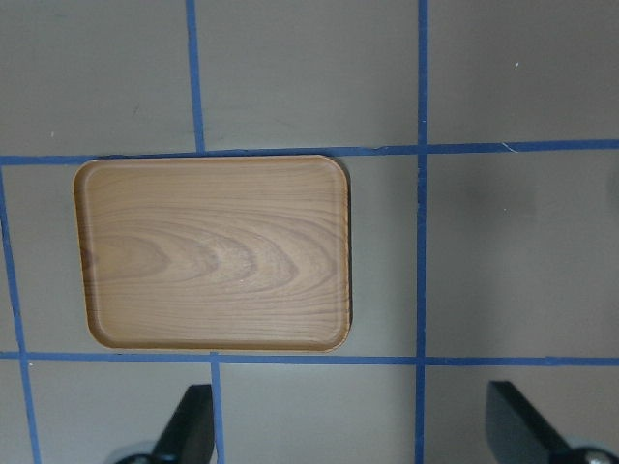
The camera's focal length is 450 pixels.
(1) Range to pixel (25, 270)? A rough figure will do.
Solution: 53 centimetres.
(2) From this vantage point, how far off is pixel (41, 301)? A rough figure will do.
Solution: 54 centimetres.
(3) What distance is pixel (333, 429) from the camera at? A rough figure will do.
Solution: 54 centimetres.
